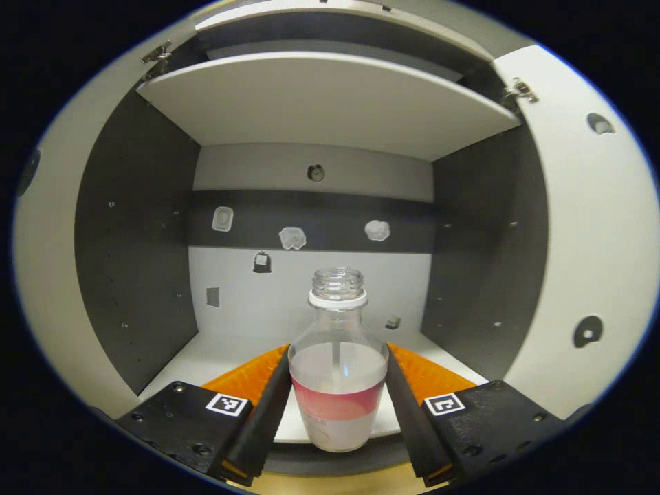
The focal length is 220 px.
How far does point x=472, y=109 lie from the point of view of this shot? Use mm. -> 182 millimeters
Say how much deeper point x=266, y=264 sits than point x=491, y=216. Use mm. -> 122 millimeters
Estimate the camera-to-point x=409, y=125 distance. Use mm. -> 268 millimeters
